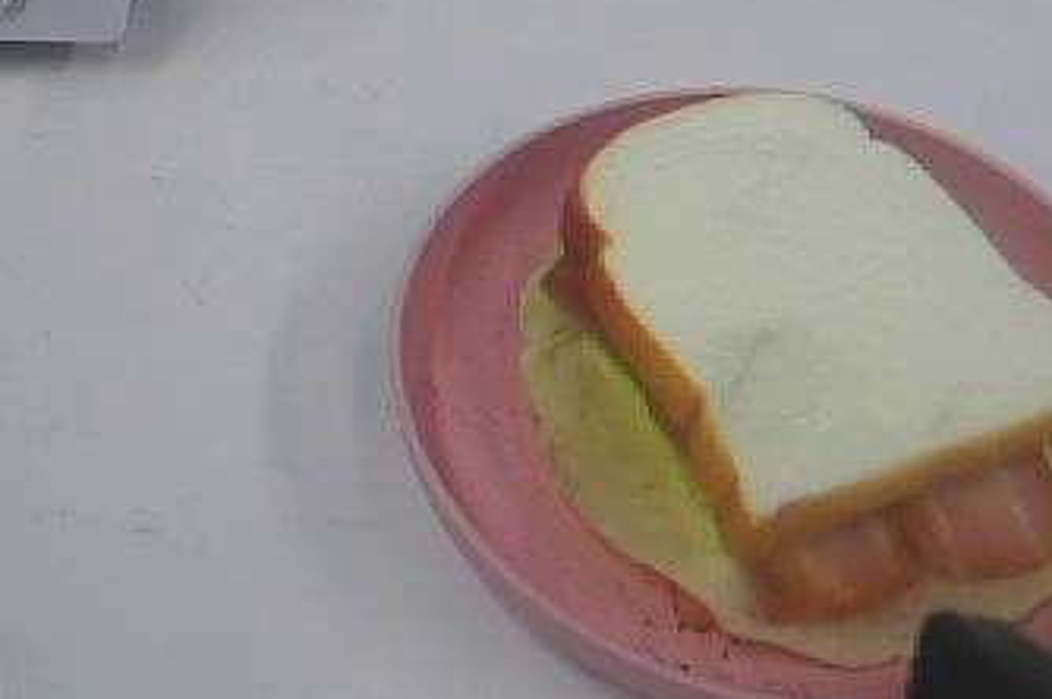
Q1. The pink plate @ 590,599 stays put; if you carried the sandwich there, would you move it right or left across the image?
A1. Left

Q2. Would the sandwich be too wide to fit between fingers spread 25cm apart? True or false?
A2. False

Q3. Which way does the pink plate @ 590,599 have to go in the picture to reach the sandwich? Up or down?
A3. Up

